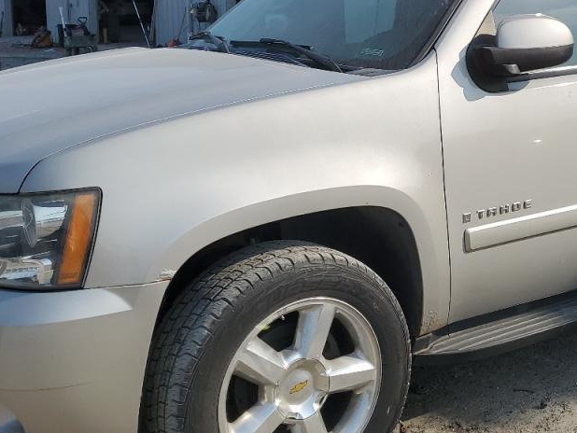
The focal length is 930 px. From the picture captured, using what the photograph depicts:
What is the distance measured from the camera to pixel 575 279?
11.3 feet

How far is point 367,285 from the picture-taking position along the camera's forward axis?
2821 mm

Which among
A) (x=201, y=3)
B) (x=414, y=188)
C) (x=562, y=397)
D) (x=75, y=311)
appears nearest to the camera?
(x=75, y=311)

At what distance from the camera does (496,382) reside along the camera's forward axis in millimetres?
3759

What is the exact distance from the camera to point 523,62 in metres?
2.96

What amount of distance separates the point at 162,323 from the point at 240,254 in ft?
0.95

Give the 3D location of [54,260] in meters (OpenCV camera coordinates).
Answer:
(-0.60, 0.11, 2.50)

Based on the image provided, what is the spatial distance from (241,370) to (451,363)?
82 centimetres

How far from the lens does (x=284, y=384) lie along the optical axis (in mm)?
2789

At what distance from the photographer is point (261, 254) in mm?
2717

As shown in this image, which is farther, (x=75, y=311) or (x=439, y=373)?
(x=439, y=373)

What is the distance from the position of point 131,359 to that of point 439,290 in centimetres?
106

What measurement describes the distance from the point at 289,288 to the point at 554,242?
44.2 inches

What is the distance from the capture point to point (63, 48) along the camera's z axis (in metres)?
22.8

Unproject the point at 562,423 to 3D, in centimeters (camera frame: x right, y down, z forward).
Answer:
(100, 76, 336)

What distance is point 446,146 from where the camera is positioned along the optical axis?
2.98 m

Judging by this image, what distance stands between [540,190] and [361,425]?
102 centimetres

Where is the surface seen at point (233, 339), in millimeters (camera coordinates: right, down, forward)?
(-146, 337, 2626)

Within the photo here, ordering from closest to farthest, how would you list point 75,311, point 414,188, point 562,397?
point 75,311 < point 414,188 < point 562,397

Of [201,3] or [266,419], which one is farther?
[201,3]

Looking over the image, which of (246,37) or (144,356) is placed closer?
(144,356)

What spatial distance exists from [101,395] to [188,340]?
260 millimetres

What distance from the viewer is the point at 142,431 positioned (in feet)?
9.26
